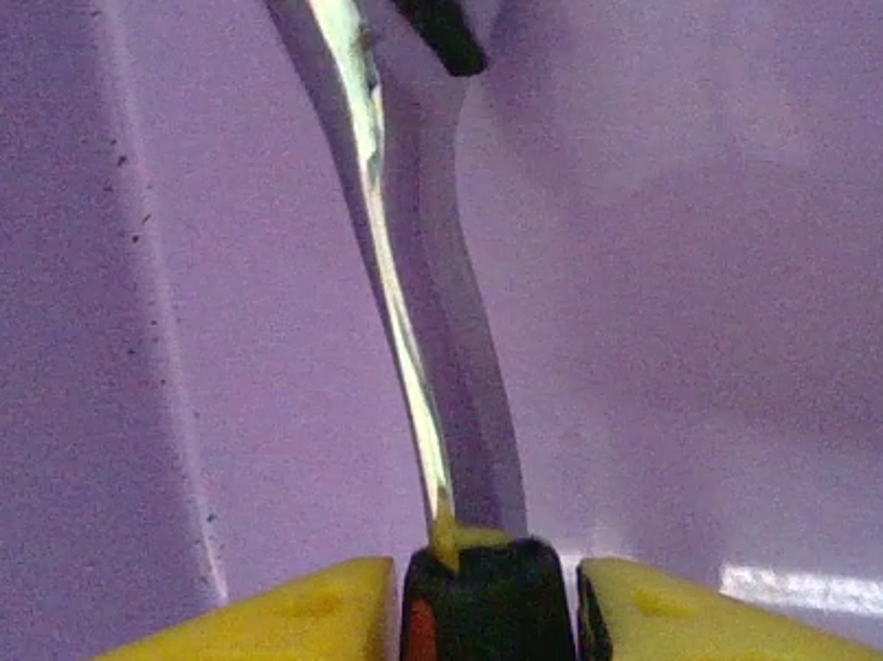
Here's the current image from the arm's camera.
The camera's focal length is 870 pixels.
Prompt: Is the ratchet at (372,185) left or right of the gripper, and by how much?
Response: left: 0.011 metres

Prompt: What depth would a depth sensor at the camera report for the ratchet at (372,185)?
Response: roughly 0.079 metres

Prompt: Which way, up or down in its own camera frame, should the end effector shift to point directly at the ratchet at (372,185)?
Response: up

